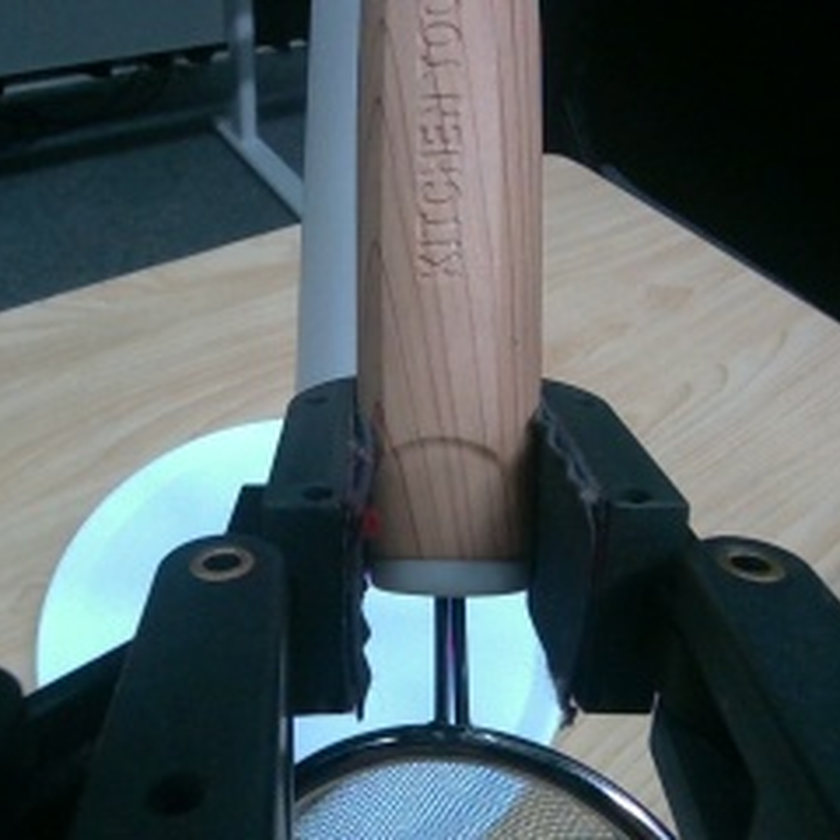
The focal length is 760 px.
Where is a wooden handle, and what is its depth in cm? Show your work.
Location: (449, 50)
Edges: (358, 297), (537, 297)
Size in pixels = 537 - 358 = 179 px
Real size ≈ 2.3 cm
Distance = focal length · real size / size in pixels = 760 · 2.3 / 179 = 9.8 cm
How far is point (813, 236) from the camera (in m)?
1.380
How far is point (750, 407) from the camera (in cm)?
42.9
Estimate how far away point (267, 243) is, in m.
0.491
